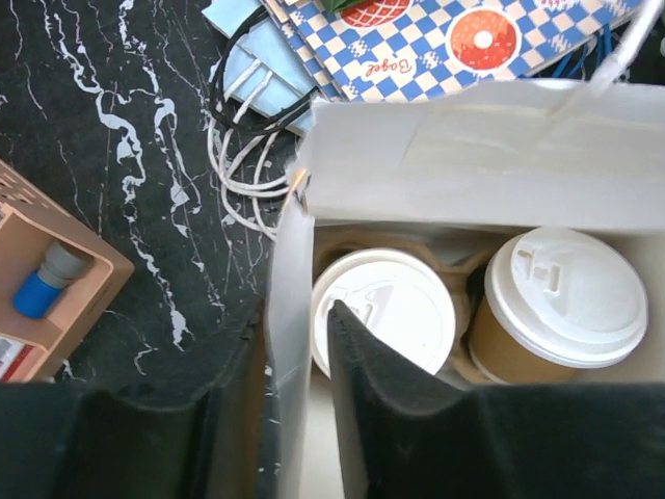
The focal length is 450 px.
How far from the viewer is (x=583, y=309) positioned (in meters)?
0.259

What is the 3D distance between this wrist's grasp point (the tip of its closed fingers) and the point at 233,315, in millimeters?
237

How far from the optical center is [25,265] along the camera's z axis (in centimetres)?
32.9

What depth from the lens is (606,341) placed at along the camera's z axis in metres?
0.248

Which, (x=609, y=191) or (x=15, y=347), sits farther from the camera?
(x=15, y=347)

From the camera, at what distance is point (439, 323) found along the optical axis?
25.9 cm

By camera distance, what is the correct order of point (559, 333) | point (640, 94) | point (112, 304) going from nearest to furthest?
point (640, 94) < point (559, 333) < point (112, 304)

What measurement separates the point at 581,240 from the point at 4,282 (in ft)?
1.312

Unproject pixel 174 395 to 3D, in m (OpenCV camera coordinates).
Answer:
(-0.025, 0.023, 0.069)

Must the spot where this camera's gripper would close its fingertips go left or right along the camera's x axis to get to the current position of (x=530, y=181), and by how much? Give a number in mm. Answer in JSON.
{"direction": "right", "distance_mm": 88}

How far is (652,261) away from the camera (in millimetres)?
274

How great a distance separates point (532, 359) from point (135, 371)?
0.989 feet

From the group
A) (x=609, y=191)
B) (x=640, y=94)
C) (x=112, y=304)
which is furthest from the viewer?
(x=112, y=304)

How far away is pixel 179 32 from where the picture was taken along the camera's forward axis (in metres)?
0.382

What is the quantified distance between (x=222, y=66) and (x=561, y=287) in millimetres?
270

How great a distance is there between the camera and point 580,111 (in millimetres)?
124

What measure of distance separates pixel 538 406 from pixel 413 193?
16.5 centimetres

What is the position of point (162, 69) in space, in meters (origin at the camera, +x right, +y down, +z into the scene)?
(-0.147, -0.156, 0.379)

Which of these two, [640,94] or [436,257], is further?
[436,257]

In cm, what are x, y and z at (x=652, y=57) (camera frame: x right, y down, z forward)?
(27.1, -16.3, 39.8)

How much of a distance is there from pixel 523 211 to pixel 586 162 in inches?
2.38

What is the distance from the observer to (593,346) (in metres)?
0.247

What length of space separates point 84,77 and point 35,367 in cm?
24.5

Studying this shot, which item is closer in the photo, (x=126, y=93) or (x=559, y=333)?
(x=559, y=333)

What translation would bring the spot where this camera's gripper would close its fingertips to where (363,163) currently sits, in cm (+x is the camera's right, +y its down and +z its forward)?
(2.3, -4.8, 0.7)

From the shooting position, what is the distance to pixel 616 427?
3.3 cm

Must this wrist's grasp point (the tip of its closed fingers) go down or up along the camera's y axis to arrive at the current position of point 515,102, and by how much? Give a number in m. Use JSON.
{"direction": "up", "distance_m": 0.058}
